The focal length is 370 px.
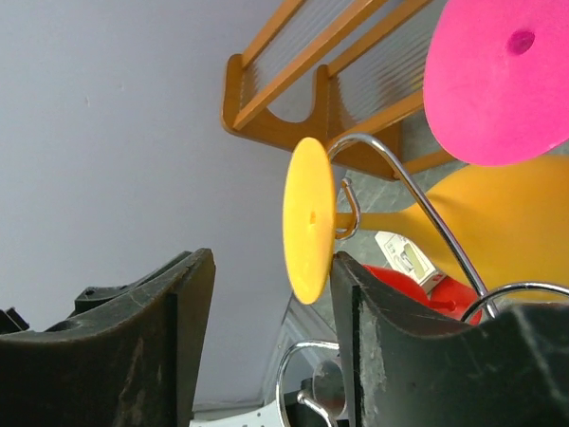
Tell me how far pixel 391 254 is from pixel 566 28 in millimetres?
459

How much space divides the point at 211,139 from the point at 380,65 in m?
0.297

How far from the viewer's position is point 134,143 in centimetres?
57.8

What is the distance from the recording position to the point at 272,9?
0.593 metres

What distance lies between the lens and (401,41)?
43.3cm

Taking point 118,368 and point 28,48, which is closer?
point 118,368

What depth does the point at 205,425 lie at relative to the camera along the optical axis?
54.7 cm

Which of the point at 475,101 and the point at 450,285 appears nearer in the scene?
the point at 475,101

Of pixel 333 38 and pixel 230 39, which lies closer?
pixel 333 38

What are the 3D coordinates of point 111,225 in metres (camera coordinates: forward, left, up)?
(0.604, 0.281, -0.019)

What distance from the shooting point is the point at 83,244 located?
1.958 feet

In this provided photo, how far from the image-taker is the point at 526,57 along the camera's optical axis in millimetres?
106

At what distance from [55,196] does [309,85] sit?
41.4cm

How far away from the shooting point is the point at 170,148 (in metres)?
0.600

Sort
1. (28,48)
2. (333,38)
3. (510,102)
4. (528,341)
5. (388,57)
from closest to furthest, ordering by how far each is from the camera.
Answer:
(528,341) → (510,102) → (333,38) → (388,57) → (28,48)

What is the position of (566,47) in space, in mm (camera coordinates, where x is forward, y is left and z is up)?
(93, -72, 42)

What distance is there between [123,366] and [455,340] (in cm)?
5.4

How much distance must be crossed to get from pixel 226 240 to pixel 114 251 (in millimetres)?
190

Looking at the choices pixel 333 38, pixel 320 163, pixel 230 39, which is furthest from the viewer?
pixel 230 39

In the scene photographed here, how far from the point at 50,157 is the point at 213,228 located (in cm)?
27.4

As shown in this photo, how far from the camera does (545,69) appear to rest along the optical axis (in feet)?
0.323

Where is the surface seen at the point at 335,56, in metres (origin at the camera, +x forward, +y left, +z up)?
(0.540, -0.074, 0.229)

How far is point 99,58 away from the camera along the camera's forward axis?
20.55 inches
